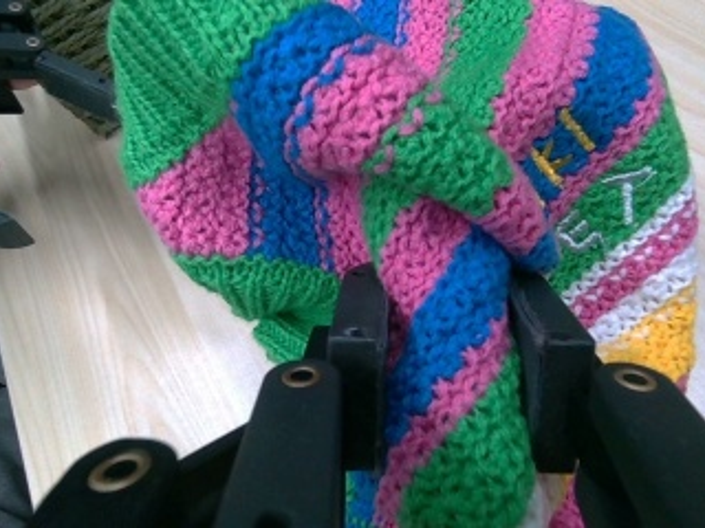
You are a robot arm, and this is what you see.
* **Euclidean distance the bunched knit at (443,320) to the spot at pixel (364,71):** 40 mm.
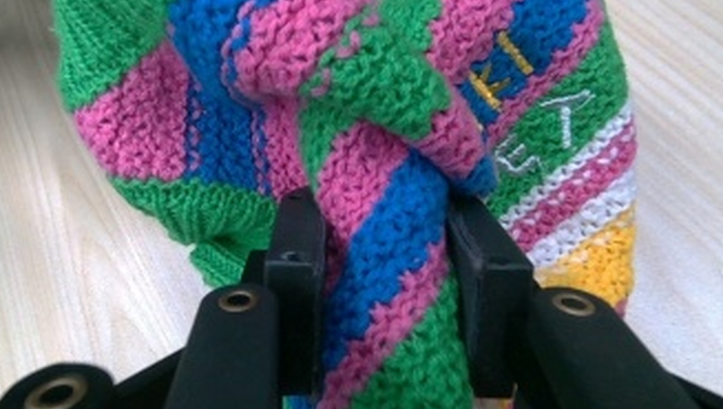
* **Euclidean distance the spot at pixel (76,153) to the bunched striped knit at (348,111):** 215 mm.
